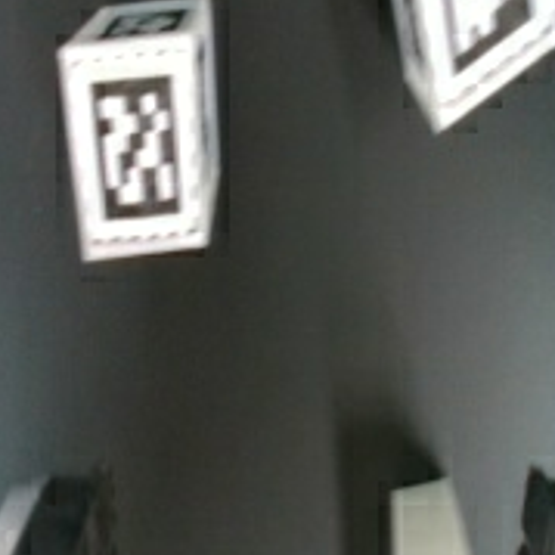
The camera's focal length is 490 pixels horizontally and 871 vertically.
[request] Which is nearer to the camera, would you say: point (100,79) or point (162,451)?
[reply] Point (100,79) and point (162,451) differ in depth, and the closer of them is point (100,79).
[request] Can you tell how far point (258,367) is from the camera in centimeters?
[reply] Along the camera's viewing axis, point (258,367) is 17.1 centimetres out.
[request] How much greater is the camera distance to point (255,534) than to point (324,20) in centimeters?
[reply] Along the optical axis, point (255,534) is offset behind point (324,20) by 4.8 centimetres.
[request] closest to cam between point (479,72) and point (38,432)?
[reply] Between point (479,72) and point (38,432), the one more in the foreground is point (479,72).
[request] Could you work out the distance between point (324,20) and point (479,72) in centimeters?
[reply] Going straight from point (324,20) to point (479,72) covers 4.6 centimetres.
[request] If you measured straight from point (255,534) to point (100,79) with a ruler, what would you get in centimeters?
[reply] distance from point (255,534) to point (100,79) is roughly 11.5 centimetres
